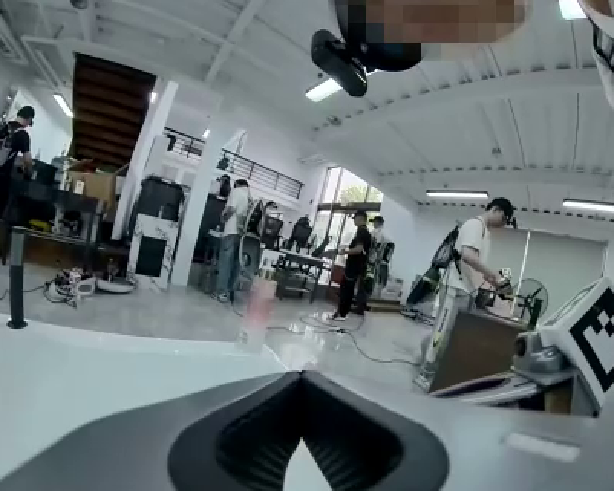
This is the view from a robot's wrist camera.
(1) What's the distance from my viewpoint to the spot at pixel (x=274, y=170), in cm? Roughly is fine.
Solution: Approx. 566 centimeters.
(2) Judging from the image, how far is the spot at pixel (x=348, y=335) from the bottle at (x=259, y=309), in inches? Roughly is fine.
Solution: Approx. 94 inches.
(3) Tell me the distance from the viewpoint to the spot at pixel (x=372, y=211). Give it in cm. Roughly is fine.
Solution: Approx. 497 centimeters.
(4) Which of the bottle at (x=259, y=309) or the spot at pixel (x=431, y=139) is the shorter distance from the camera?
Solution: The bottle at (x=259, y=309).
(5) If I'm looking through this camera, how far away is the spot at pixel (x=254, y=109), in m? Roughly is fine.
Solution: Approx. 3.05 meters.
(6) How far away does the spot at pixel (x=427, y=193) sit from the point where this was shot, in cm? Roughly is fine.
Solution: Approx. 418 centimeters.
